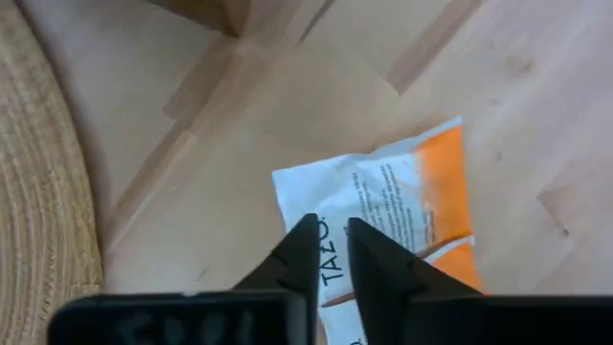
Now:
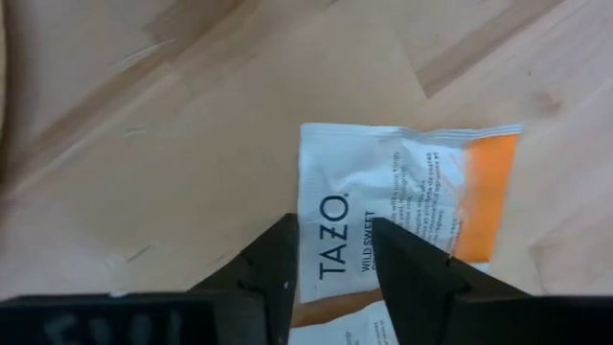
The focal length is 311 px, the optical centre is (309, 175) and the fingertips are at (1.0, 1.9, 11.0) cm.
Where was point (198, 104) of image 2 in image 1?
[215, 158]
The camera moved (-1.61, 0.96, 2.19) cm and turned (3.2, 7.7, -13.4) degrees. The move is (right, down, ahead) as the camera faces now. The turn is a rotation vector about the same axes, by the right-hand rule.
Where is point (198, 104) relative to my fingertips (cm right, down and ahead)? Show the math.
In image 1: (215, 158)
Lens distortion: small
With the camera's turn undone = (215, 158) rotated by (-3.2, -7.7, 13.4) degrees = (173, 147)
Parallax in y = 147 − 104 = 43 px
Pixels from centre = 147 − 175 = -28 px
Depth = (focal length × move down − pixels from centre × move ahead) / parallax = (311 × 0.96 − (-28) × 2.19) / 43 = (298.56 − (-61.32)) / 43 = 359.88 / 43 = 8.4 cm
Right of the camera = (x − centre x) × depth / focal length = (198 − 309) × 8.4 / 311 = -3.0 cm
Down from the camera = (y − centre y) × depth / focal length = (104 − 175) × 8.4 / 311 = -1.9 cm
From the fingertips = (right, down, depth) − fingertips = (-3.0, -1.9, 8.4) − (1.0, 1.9, 11.0) = (-4.0, -3.8, -2.6) cm
If I closed now, would that point be between the fingertips? no
